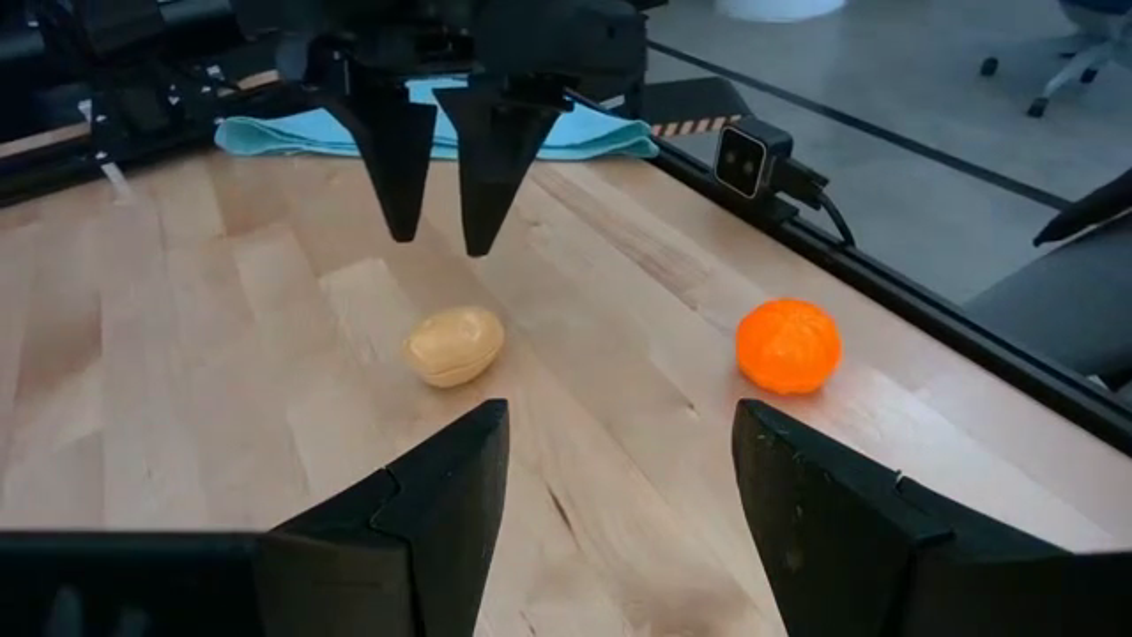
Input: Answer farther or closer: relative to the camera, which way must the orange fruit at (787, 342) move to reach the blue cloth at (591, 133)?
Output: Farther
Input: Relative position in the image: is the orange fruit at (787, 342) right or left of the blue cloth at (591, 133)?
Output: Right
Input: From this view, does the orange fruit at (787, 342) appear narrower than 2 centimeters? Write 1 for yes and 0 for no.
Output: 0
Input: To reach the orange fruit at (787, 342), which vertical direction in the picture must the blue cloth at (591, 133) travel?
Output: Down
